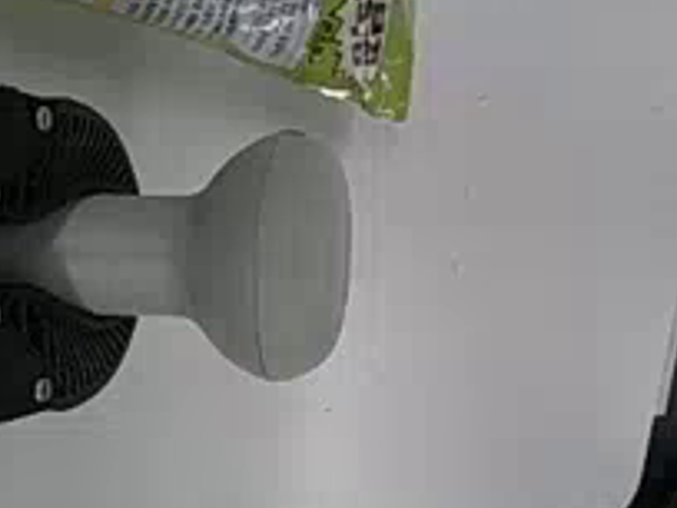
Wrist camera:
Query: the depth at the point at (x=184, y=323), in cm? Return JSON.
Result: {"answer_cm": 30.8}
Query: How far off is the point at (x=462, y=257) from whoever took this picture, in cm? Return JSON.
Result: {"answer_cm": 38.6}
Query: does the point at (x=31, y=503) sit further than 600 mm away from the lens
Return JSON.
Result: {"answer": false}
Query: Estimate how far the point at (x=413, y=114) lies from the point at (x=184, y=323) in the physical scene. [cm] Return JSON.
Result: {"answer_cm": 14.8}
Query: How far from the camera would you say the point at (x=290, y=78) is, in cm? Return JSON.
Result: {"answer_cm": 28.7}
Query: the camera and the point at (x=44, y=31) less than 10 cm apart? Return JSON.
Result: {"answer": false}
